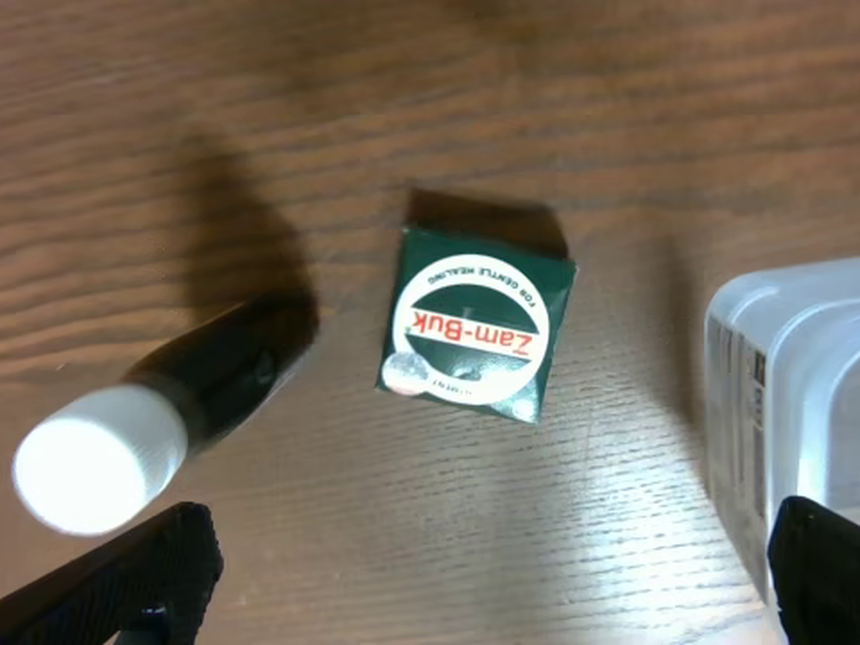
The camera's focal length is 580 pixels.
Input: How close are the fingertips to the container seen at [855, 352], distance-wise?
Output: 4.0 in
Input: how far ahead along the gripper direction is the dark green Zam-Buk box seen at [481, 289]
Output: 4.7 in
Input: How far is the white cap seen at [99, 459] from my fingertips?
Output: 3.8 in
